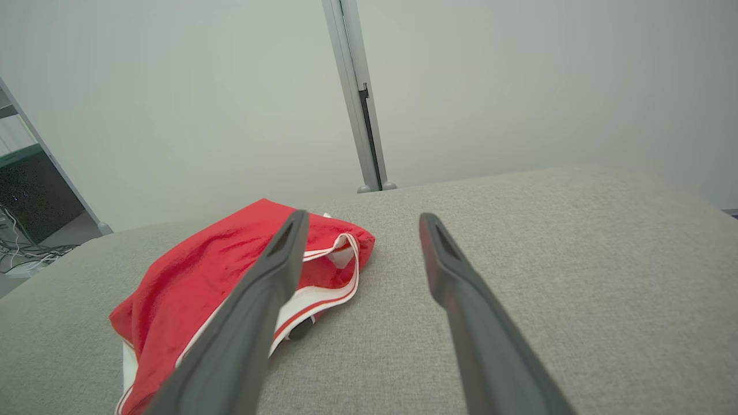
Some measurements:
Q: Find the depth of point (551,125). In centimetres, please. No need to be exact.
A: Point (551,125) sits about 64 cm away.
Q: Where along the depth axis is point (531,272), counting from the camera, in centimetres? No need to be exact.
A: That's 25 cm.
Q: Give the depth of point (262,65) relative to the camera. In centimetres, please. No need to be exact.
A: Looks like 65 cm.
